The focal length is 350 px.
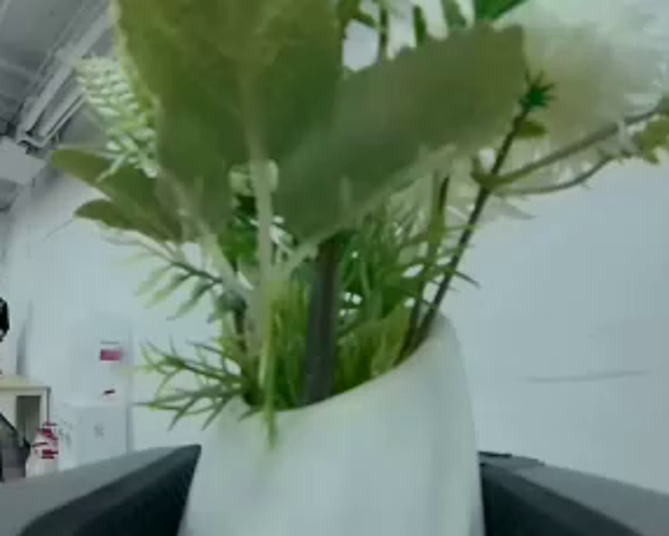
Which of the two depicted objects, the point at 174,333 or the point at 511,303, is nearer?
the point at 511,303

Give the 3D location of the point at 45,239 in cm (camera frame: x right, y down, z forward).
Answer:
(-341.6, -35.1, 347.6)

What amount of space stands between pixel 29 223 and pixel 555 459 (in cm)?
617.1

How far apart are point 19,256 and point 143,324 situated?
13.725 feet

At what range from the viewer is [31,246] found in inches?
151.13

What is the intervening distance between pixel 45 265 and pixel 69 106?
6.318 ft

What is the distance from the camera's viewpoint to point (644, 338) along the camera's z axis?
772mm

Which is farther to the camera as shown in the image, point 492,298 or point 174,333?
point 174,333

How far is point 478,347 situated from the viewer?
3.273ft

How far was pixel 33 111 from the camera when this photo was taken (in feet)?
7.975

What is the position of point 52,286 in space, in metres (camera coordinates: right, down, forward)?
(-2.914, 0.180, 3.066)

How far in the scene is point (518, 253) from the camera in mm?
993

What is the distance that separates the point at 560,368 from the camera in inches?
34.29

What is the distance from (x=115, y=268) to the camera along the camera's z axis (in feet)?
7.405

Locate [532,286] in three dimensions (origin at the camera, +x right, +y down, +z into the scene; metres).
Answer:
(0.577, 0.053, 0.956)

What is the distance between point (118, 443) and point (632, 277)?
2.551 m

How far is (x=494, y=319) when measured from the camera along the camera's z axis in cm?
99.1

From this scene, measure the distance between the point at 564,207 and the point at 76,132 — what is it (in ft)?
14.952

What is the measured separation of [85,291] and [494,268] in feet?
9.716

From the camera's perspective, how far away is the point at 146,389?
1.808 m
